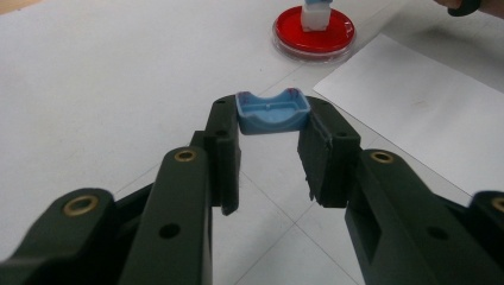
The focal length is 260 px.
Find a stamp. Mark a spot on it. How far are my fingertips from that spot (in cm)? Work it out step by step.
Where the fingertips would meet: pixel (263, 131), depth ~ 10.8 cm
Stamp: pixel (316, 14), depth ~ 23.3 cm
Ahead = object depth - fingertip depth = 23.3 - 10.8 = 12.5 cm
Right of the fingertips ~ 5.4 cm
Down from the fingertips ~ -11.2 cm
Total distance = sqrt(ahead**2 + right**2 + down**2) = sqrt(12.5**2 + 5.4**2 + (-11.2)**2) = 17.6 cm
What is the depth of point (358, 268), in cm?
14.2
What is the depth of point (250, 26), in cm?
27.5
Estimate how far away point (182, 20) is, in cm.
28.4
